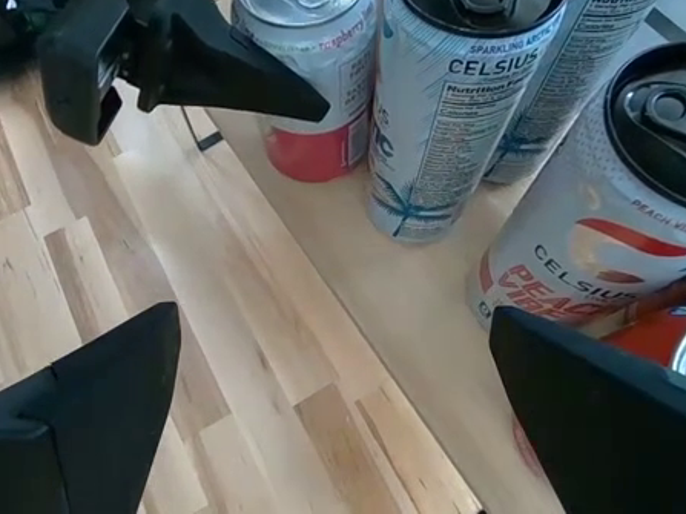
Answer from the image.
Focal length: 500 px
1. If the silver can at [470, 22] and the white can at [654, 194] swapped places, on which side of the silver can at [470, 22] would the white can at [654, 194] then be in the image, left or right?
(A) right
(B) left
B
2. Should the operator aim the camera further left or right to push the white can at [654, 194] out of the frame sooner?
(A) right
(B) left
B
